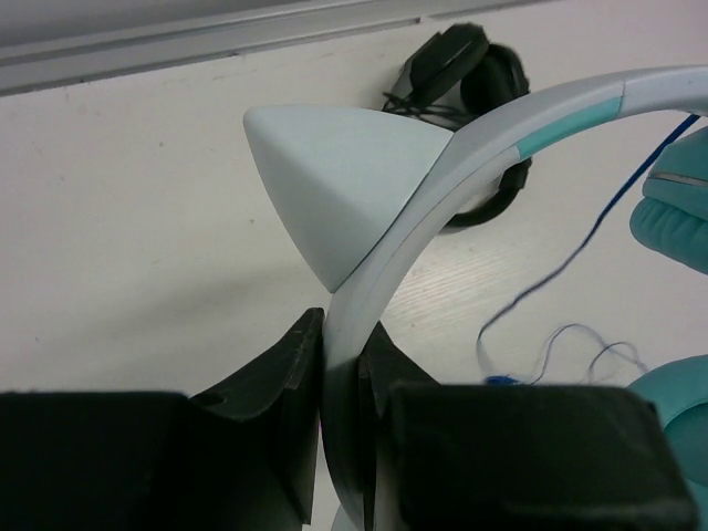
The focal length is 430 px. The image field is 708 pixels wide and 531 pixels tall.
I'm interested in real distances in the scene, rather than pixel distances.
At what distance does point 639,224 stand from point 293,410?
0.356 feet

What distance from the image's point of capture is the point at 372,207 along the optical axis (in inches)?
4.04

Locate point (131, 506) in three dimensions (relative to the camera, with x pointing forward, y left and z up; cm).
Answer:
(3.2, 1.7, -1.8)

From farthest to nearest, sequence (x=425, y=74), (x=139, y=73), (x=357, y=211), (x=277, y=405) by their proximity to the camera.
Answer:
(x=139, y=73) → (x=425, y=74) → (x=357, y=211) → (x=277, y=405)

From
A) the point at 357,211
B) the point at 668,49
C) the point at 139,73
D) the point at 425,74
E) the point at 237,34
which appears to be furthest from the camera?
the point at 668,49

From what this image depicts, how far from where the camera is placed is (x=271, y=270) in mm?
400

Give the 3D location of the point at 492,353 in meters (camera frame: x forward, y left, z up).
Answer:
(0.433, -0.136, -0.082)

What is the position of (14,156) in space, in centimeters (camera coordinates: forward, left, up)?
(36.9, 29.6, 9.9)

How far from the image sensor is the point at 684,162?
106mm

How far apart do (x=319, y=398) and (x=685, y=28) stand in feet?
2.252

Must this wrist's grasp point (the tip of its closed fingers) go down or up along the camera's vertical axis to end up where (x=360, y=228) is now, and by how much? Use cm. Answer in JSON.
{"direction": "up", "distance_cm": 2.7}

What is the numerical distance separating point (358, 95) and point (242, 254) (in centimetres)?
20.0

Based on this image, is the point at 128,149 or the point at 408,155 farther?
the point at 128,149

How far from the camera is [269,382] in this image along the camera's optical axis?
0.282 ft

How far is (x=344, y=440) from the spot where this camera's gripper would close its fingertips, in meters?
0.048

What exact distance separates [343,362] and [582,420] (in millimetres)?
78

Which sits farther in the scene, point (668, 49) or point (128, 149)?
point (668, 49)

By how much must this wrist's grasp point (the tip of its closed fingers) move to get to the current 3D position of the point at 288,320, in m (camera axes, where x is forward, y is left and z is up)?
(0.248, 0.057, -0.029)

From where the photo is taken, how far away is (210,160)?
40.2cm

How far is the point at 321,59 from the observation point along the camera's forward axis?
0.437m

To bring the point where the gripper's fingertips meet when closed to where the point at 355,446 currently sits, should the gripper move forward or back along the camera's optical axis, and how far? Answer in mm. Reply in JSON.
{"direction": "back", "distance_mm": 40}

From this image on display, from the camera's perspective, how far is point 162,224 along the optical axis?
15.20 inches

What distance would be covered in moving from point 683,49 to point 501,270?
387 mm

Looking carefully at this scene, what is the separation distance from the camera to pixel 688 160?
0.106 metres

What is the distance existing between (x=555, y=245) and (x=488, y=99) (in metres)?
0.173

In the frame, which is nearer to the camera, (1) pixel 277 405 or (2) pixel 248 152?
(1) pixel 277 405

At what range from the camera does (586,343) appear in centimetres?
45.5
